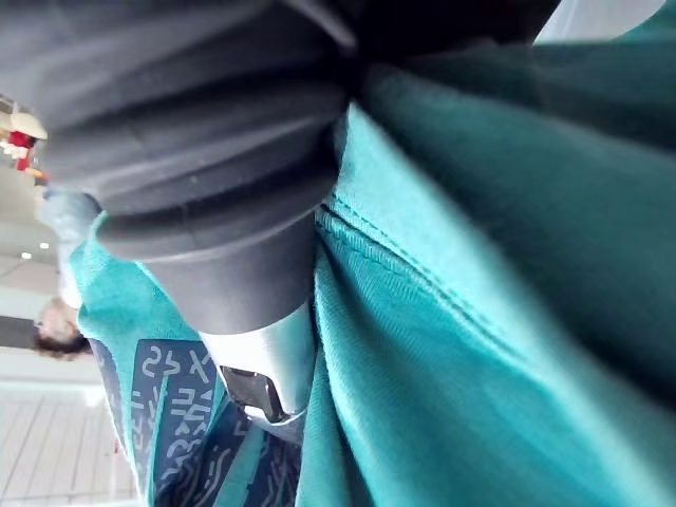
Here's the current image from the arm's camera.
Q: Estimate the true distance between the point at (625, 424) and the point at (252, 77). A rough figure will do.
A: 8 centimetres
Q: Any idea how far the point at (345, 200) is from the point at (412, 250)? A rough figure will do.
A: 2 centimetres
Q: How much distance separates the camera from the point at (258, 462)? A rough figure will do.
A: 10 centimetres
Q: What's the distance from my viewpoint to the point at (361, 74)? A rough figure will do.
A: 7 centimetres
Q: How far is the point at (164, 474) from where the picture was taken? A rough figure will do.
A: 10 centimetres
